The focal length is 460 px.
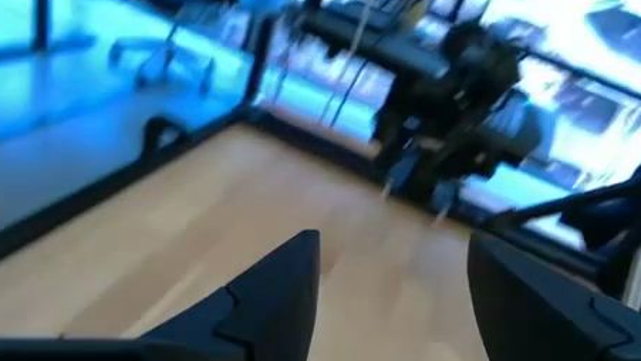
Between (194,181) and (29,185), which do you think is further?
(29,185)

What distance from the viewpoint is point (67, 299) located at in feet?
1.488

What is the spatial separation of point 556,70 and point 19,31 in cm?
357.1

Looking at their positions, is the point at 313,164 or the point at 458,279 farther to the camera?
the point at 313,164

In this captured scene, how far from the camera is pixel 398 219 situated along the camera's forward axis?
75.8cm

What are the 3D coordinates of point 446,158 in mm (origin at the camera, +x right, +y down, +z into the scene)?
(171, -30, 612)

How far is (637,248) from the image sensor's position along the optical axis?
716mm

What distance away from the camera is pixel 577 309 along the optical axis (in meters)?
0.066

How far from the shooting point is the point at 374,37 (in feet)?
3.938

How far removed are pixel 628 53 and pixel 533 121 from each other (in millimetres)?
2363

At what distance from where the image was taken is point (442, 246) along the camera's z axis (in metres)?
0.730

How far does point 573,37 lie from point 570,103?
460mm

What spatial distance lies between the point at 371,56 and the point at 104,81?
2.139 m

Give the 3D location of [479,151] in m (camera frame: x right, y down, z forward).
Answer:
(0.211, -0.039, 0.595)

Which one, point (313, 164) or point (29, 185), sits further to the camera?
point (29, 185)

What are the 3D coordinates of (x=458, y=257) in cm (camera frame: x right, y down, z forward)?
(21.8, 12.2, 71.4)

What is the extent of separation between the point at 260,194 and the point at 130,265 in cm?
23.6

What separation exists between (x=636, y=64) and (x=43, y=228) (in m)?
3.556

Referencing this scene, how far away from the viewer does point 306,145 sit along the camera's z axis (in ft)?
2.827

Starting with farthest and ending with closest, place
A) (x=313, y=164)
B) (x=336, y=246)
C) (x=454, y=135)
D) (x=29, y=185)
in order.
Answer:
(x=29, y=185) > (x=313, y=164) > (x=336, y=246) > (x=454, y=135)

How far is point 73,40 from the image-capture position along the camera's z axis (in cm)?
307.0

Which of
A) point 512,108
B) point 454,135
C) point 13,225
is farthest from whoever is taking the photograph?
point 512,108

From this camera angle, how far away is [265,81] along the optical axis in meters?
2.529
